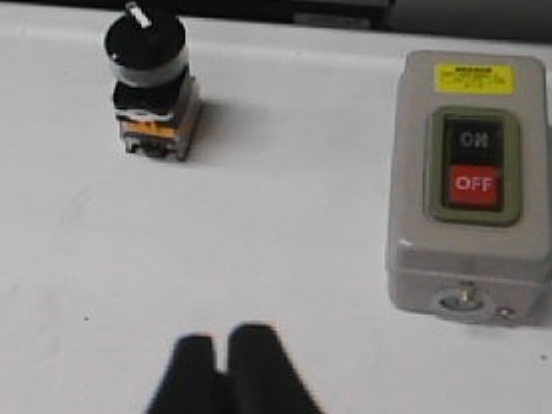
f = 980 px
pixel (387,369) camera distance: 39.1 centimetres
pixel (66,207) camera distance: 43.7 centimetres
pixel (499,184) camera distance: 37.4 centimetres
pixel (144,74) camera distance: 39.9 centimetres
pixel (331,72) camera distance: 47.7 centimetres
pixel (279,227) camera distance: 42.9 centimetres
